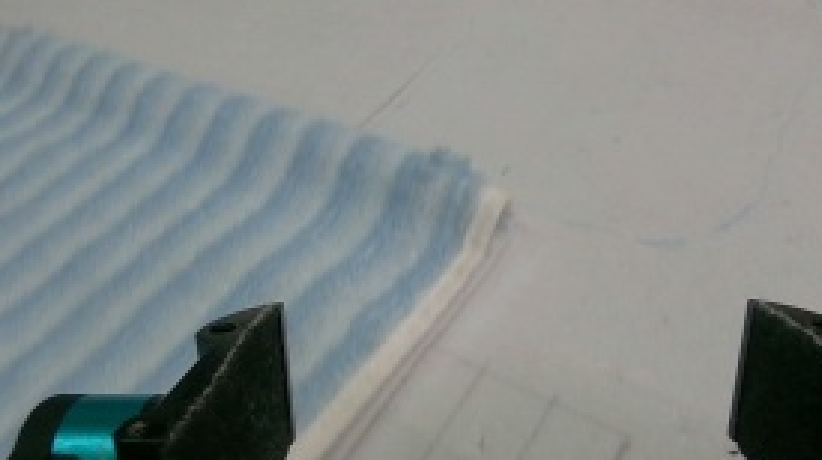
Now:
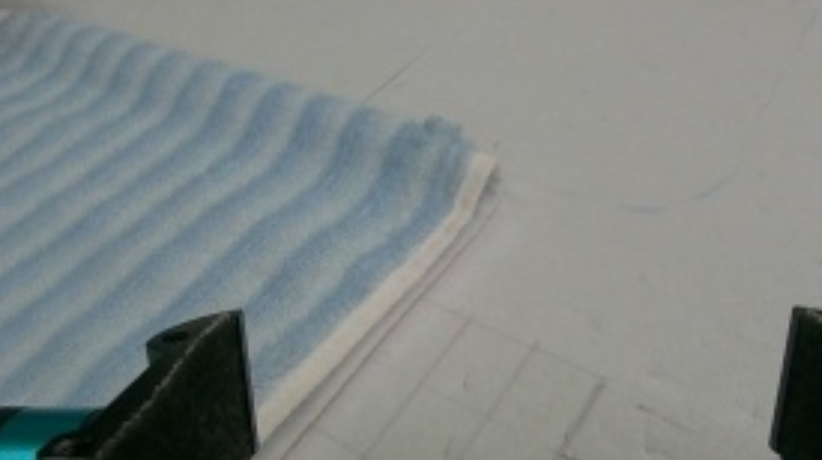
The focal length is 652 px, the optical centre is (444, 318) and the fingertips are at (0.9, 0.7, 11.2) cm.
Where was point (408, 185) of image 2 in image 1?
[415, 222]
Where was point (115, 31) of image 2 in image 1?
[99, 49]
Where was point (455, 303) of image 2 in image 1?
[468, 352]
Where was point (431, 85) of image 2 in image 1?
[434, 104]
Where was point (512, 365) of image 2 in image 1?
[530, 422]
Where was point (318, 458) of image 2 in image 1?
out of view
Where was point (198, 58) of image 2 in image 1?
[188, 80]
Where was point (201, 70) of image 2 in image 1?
[192, 93]
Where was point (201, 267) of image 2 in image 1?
[198, 316]
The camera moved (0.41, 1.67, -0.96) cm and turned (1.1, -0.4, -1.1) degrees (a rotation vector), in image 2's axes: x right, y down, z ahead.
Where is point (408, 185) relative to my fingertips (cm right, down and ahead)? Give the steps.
In image 1: (415, 222)
Lens distortion: small
With the camera's turn undone = (415, 222) rotated by (-1.1, 0.4, 1.1) degrees = (421, 234)
Shift in y = 234 − 185 = 49 px
Pixels from centre = 234 − 318 = -84 px
Depth = (focal length × move down − pixels from centre × move ahead) ÷ shift = (652 × 1.67 − (-84) × (-0.96)) ÷ 49 = (1088.84 − 80.64) ÷ 49 = 1008.2 ÷ 49 = 20.6 cm
Right of the camera = (x − centre x) × depth ÷ focal length = (408 − 444) × 20.6 ÷ 652 = -1.1 cm
Down from the camera = (y − centre y) × depth ÷ focal length = (185 − 318) × 20.6 ÷ 652 = -4.2 cm
Offset = (right, down, depth) − fingertips = (-1.1, -4.2, 20.6) − (0.9, 0.7, 11.2) = (-2.0, -4.9, 9.4) cm
Would the fingertips close on that exact spot? no
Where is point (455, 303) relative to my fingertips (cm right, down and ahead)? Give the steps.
In image 1: (468, 352)
Lens distortion: small
With the camera's turn undone = (468, 352) rotated by (-1.1, 0.4, 1.1) degrees = (472, 365)
Shift in y = 365 − 303 = 62 px
Pixels from centre = 365 − 318 = 47 px
Depth = (focal length × move down − pixels from centre × move ahead) ÷ shift = (652 × 1.67 − 47 × (-0.96)) ÷ 62 = (1088.84 − (-45.12)) ÷ 62 = 1133.96 ÷ 62 = 18.3 cm
Right of the camera = (x − centre x) × depth ÷ focal length = (455 − 444) × 18.3 ÷ 652 = 0.3 cm
Down from the camera = (y − centre y) × depth ÷ focal length = (303 − 318) × 18.3 ÷ 652 = -0.4 cm
Offset = (right, down, depth) − fingertips = (0.3, -0.4, 18.3) − (0.9, 0.7, 11.2) = (-0.6, -1.1, 7.1) cm
Would the fingertips close on that exact spot? no
